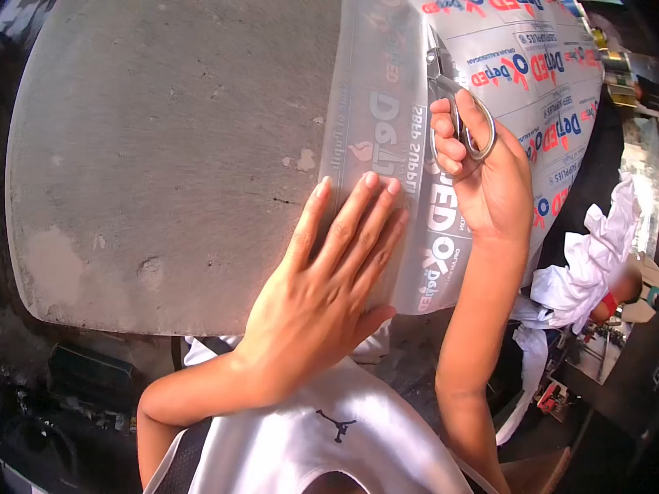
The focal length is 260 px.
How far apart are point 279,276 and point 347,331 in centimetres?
7.5

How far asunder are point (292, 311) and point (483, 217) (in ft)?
0.584

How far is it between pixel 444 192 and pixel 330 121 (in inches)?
5.63

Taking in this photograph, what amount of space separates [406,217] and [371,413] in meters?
0.238

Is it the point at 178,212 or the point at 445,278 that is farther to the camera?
the point at 445,278

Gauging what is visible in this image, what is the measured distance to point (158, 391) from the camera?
0.220 m

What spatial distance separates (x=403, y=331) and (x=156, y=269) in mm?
1397

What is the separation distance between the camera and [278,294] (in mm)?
188

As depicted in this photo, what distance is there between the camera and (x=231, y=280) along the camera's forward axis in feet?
0.626

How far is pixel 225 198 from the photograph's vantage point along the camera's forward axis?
0.173 meters

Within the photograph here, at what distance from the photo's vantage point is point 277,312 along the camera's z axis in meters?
0.186

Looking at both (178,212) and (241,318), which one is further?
(241,318)

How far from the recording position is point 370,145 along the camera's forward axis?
204 mm

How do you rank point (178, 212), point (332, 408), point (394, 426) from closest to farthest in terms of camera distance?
point (178, 212), point (394, 426), point (332, 408)

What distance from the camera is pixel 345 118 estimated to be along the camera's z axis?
18.9 centimetres

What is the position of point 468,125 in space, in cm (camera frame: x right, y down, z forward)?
(11.5, -9.7, 16.7)

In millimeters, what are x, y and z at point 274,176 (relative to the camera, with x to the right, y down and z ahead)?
(-41, -53, 182)

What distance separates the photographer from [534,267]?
43.0 centimetres

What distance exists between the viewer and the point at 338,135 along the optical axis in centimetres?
19.1

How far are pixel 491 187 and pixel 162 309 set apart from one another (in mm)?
282

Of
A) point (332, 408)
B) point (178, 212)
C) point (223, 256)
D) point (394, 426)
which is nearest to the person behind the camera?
point (178, 212)

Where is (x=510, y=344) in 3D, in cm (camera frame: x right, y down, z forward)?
(89.9, 48.1, 95.7)
